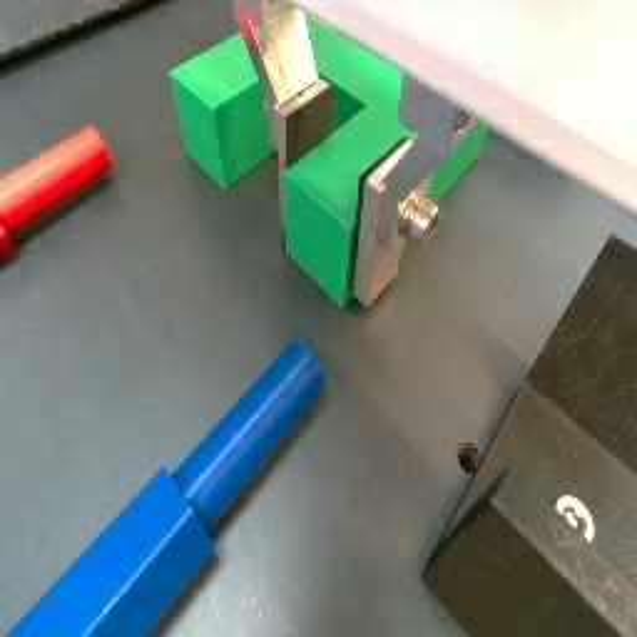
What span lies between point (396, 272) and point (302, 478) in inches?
2.81

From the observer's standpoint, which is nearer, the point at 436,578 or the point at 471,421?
the point at 436,578

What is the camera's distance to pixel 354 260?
0.14 meters

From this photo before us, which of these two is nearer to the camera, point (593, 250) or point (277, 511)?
point (277, 511)

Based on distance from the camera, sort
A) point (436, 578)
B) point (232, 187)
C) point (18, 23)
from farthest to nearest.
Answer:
point (18, 23) > point (232, 187) > point (436, 578)

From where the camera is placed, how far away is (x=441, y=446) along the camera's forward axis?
12.0cm

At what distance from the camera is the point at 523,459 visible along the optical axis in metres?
0.11

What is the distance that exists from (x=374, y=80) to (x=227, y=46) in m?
0.07

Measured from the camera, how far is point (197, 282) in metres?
0.15

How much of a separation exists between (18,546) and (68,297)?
0.217ft

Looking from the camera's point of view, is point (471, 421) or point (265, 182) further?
point (265, 182)

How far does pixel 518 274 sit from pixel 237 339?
0.363 ft

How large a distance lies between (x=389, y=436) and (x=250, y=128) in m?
0.12

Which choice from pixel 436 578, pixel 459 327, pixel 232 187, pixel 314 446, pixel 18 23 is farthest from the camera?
pixel 18 23

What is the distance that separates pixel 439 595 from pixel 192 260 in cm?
11.9

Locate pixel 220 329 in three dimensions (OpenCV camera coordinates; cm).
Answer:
(-3.2, 0.2, 13.8)

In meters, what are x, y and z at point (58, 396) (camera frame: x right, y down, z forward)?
(-0.082, 0.018, 0.125)

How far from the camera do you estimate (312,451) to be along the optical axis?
0.389 ft

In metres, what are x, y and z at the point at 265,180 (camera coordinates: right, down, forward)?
(-0.021, -0.048, 0.176)

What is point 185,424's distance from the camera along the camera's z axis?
122mm

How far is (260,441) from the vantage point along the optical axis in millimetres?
104

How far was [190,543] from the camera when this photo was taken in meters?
0.09

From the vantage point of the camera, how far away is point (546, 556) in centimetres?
6.0
